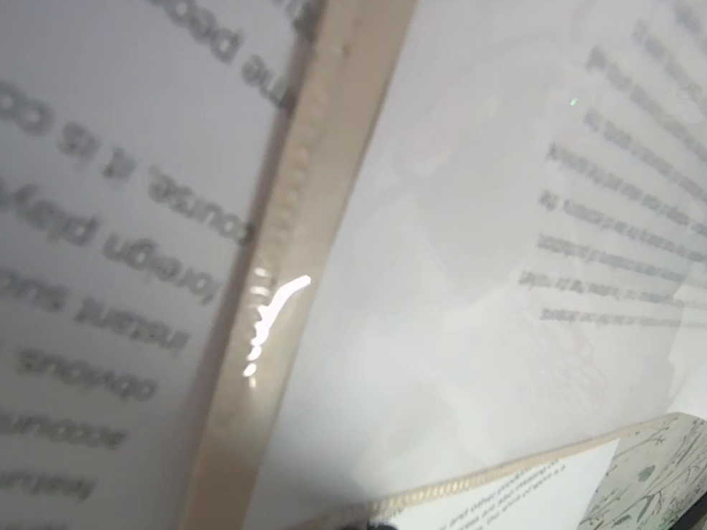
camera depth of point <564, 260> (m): 0.082
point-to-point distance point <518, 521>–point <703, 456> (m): 0.246
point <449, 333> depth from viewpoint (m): 0.076
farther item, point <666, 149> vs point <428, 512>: point <428, 512>
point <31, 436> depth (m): 0.048
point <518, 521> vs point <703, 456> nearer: point <518, 521>
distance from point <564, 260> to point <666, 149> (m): 0.026
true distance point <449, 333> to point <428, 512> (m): 0.052
